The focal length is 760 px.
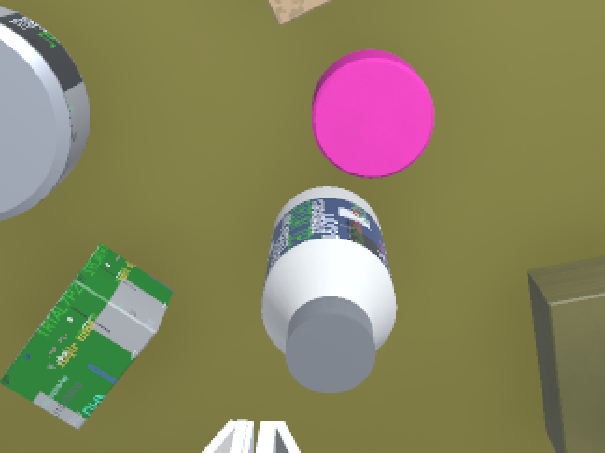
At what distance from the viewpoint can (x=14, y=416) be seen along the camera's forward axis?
0.384 meters

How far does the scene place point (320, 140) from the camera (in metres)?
0.304

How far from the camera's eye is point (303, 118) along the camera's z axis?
0.326 meters

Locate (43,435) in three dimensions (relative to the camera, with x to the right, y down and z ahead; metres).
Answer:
(-0.129, 0.105, 0.388)

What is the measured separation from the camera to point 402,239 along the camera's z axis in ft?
1.135

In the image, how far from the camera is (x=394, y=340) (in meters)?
0.365

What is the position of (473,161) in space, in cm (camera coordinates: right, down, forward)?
(7.6, -2.9, 33.2)

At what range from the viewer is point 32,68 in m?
0.286

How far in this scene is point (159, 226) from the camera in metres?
0.346

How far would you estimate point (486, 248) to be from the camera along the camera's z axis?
0.347m
